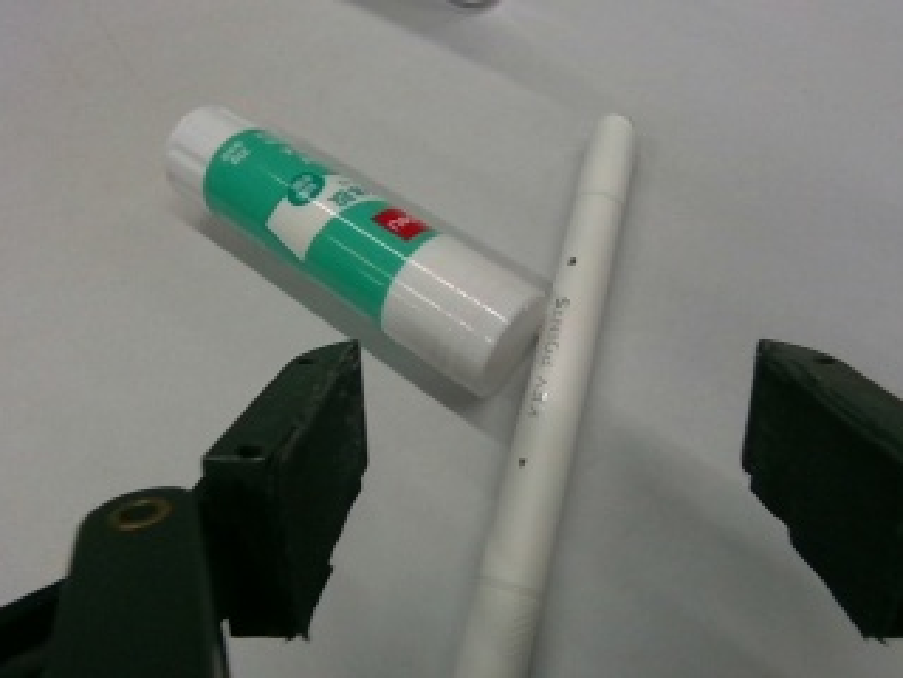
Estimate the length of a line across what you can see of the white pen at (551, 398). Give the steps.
Physical size ≈ 1.3 cm
Endpoints: (525, 393), (583, 405)
Size in pixels = sqrt((583 - 525)^2 + (405 - 393)^2) = 59 px
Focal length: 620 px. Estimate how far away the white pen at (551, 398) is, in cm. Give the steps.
Distance from the camera = focal length * physical size / size in pixels = 620 * 1.3 / 59 = 13.7 cm
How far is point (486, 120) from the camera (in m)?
0.174
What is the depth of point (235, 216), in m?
0.141
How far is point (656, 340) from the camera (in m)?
0.143
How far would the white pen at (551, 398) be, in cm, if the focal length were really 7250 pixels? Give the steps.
Distance from the camera = focal length * physical size / size in pixels = 7250 * 1.3 / 59 = 159.7 cm
